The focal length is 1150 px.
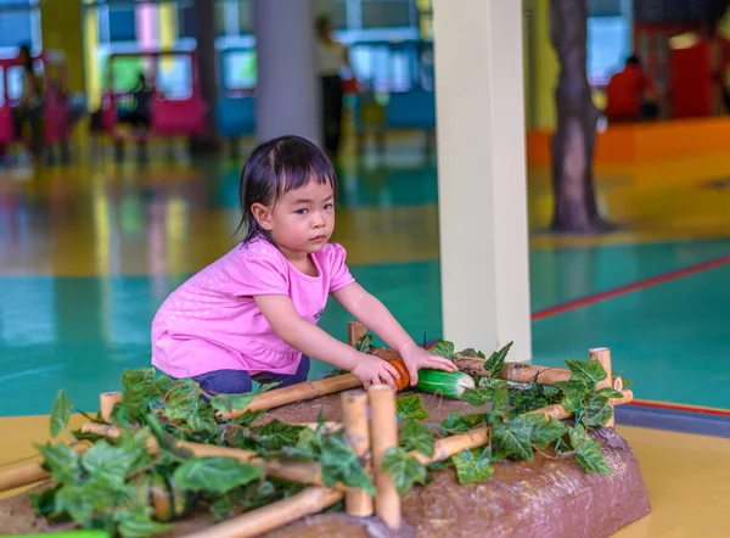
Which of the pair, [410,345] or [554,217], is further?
[554,217]

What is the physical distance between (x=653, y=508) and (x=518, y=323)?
4.33 feet

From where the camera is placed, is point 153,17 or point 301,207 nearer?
point 301,207

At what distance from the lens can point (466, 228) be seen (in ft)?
12.4

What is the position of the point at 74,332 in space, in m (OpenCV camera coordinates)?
(-1.22, 0.27, 4.86)

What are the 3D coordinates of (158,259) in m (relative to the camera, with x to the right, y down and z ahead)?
(-1.22, -0.05, 6.80)

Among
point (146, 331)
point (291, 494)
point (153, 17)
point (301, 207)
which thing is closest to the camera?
point (291, 494)

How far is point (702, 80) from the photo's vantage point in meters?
16.0

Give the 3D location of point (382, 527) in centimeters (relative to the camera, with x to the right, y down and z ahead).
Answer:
(3, 45, 201)

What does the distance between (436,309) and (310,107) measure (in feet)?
6.81

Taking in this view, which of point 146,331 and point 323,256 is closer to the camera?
point 323,256

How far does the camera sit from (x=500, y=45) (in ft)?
12.2

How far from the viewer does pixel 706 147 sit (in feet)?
46.4

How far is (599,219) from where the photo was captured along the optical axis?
7535 millimetres

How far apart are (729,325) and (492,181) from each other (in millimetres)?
1437

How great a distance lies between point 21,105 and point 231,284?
1267 cm

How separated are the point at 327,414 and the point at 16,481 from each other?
0.73m

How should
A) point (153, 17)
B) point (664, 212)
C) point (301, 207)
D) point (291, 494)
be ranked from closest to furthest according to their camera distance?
point (291, 494) < point (301, 207) < point (664, 212) < point (153, 17)

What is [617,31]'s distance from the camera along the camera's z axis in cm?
2461

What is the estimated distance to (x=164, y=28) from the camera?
2431 centimetres

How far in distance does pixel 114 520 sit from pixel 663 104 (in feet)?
52.9

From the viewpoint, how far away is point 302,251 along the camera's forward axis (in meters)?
2.84

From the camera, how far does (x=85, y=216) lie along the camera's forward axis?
9.26m
